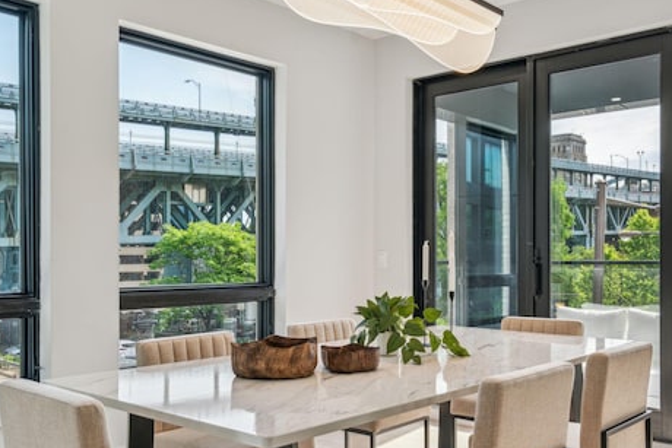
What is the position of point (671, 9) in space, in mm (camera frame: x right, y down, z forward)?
(1784, -1144, 3612)

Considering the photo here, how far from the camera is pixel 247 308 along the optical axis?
14.4 feet

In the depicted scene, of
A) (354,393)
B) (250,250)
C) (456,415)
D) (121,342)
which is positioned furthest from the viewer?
(250,250)

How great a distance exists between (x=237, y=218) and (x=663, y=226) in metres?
2.51

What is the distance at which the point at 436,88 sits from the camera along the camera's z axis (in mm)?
4890

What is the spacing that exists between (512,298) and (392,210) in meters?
1.08

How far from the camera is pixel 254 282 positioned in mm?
4448

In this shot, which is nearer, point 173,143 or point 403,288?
point 173,143

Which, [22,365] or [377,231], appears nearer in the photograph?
[22,365]

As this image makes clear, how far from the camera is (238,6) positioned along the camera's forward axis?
423 centimetres

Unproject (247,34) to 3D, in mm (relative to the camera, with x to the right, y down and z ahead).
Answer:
(-529, -1145, 4277)

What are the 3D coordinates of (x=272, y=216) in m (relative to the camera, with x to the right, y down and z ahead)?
(-0.41, -0.05, 4.52)

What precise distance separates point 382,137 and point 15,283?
263 cm

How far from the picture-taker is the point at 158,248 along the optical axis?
155 inches

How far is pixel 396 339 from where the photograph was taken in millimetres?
2363

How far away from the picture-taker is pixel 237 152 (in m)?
4.39

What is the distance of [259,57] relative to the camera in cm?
434

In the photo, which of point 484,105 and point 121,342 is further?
point 484,105

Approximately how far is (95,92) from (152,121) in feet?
1.54

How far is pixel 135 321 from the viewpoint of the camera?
12.6ft

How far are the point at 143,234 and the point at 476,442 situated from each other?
267 cm

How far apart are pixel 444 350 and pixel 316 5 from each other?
4.54 ft

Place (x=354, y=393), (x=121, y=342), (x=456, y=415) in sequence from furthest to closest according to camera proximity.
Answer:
(x=121, y=342), (x=456, y=415), (x=354, y=393)
